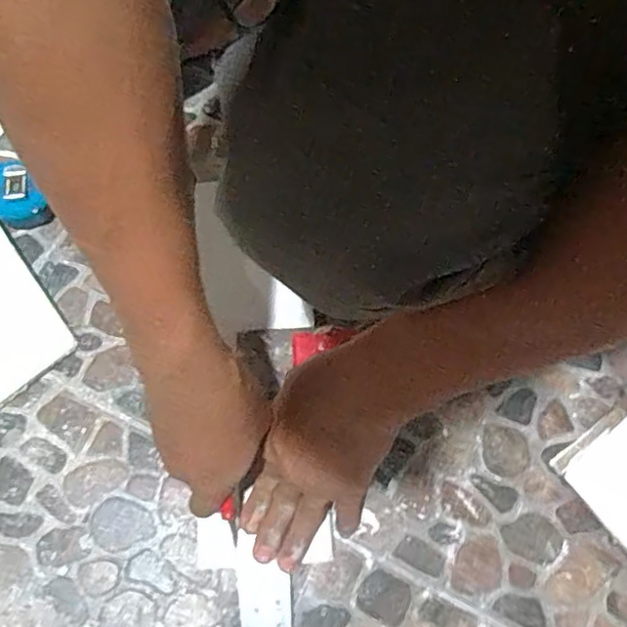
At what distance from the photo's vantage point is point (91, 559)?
0.443 metres

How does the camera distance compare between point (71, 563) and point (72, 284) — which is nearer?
point (71, 563)

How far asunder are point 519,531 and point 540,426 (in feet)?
0.282

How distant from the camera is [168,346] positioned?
0.981ft

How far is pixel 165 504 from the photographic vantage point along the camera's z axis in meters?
0.459

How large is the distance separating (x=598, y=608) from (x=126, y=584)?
1.161 ft

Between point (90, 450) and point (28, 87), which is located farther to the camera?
point (90, 450)

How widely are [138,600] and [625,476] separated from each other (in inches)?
15.16

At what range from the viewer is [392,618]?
0.443 m

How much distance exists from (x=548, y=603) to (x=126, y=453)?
1.130 feet

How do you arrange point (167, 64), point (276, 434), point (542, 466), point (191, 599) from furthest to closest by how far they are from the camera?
1. point (542, 466)
2. point (191, 599)
3. point (276, 434)
4. point (167, 64)

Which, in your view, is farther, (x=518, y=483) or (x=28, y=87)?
(x=518, y=483)

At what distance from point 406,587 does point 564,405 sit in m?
0.199

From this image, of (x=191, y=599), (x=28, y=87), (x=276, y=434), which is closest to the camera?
(x=28, y=87)

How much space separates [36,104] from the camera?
22.7 centimetres

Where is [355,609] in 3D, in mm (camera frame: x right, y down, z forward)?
(30, 216, 444)

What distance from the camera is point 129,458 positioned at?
46.9 cm

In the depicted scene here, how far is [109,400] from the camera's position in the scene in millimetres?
484

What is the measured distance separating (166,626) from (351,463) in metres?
0.192

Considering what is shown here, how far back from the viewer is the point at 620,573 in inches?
18.28

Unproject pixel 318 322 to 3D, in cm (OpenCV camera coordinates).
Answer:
(0.4, 0.6, 48.8)

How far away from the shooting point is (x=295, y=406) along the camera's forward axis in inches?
15.08

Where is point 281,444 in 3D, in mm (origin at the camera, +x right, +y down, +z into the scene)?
(-22, 85, 388)
